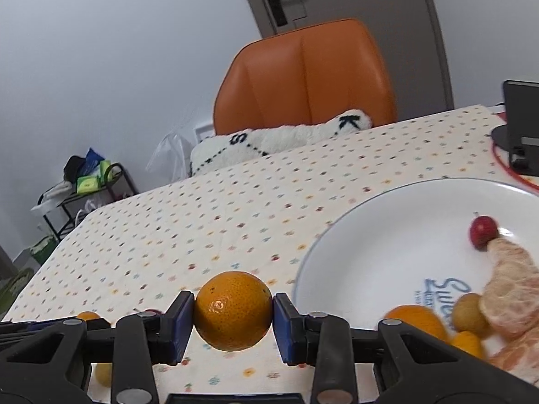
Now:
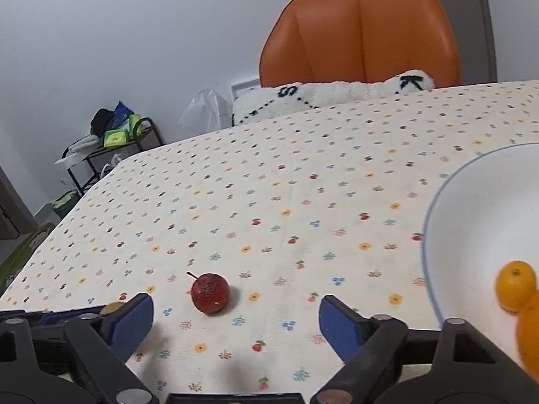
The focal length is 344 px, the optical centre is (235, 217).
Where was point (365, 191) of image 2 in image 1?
[279, 236]
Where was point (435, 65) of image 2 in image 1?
[371, 103]
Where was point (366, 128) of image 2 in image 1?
[292, 176]
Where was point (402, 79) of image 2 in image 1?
[341, 119]
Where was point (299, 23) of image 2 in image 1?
[248, 71]
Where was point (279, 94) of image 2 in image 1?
[231, 141]
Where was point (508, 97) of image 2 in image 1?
[427, 131]
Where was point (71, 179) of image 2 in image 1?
[47, 225]
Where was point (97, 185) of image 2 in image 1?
[70, 235]
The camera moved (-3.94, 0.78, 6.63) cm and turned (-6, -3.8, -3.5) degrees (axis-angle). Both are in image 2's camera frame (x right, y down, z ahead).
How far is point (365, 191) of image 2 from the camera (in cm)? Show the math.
Same point in image 1: (279, 236)
Lens distortion: too large to triangulate
Depth by eye ≈ 25.6 cm
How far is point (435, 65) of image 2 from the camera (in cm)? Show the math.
Same point in image 1: (371, 103)
Lens distortion: too large to triangulate
Depth by eye ≈ 49.4 cm
